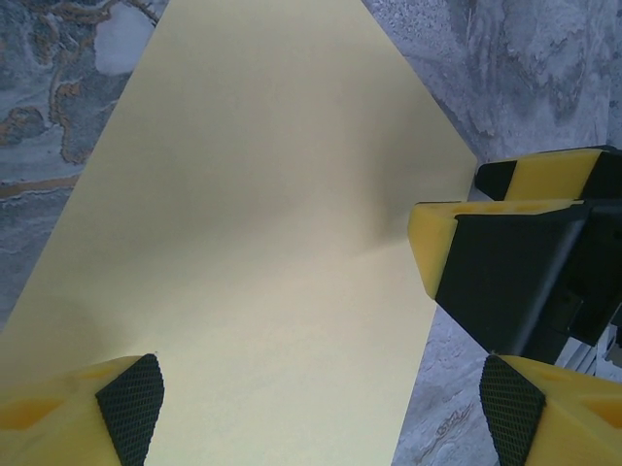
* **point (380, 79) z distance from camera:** 0.17 m
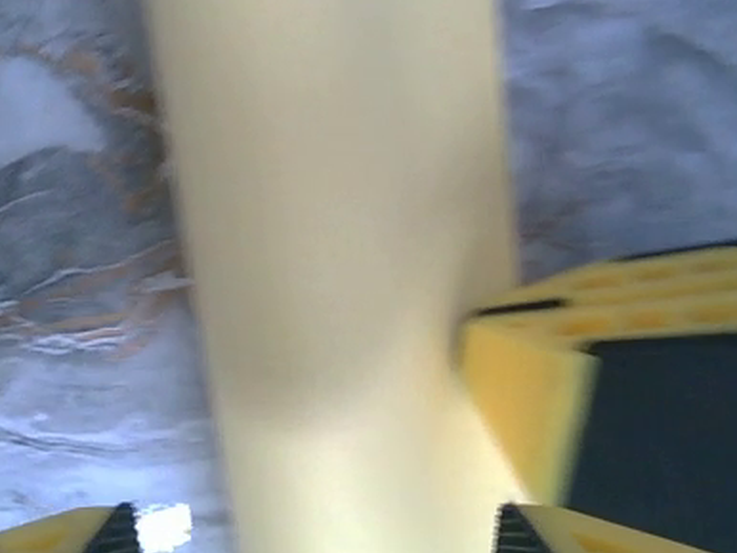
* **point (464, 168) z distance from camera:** 0.17 m
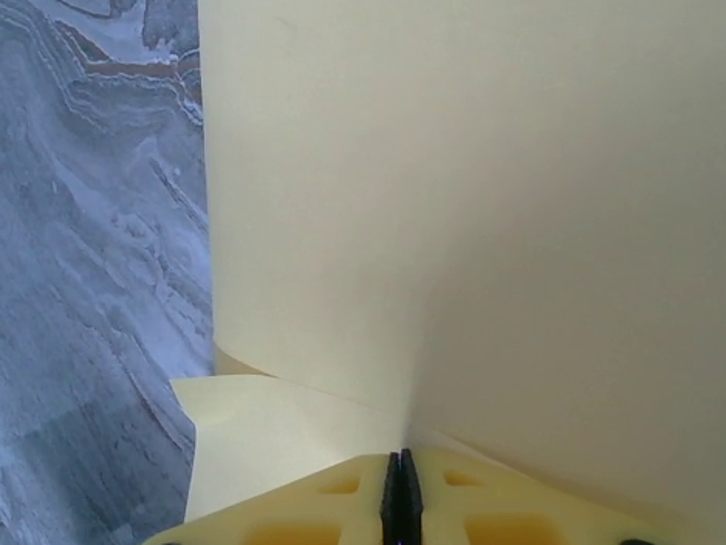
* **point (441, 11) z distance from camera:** 0.07 m
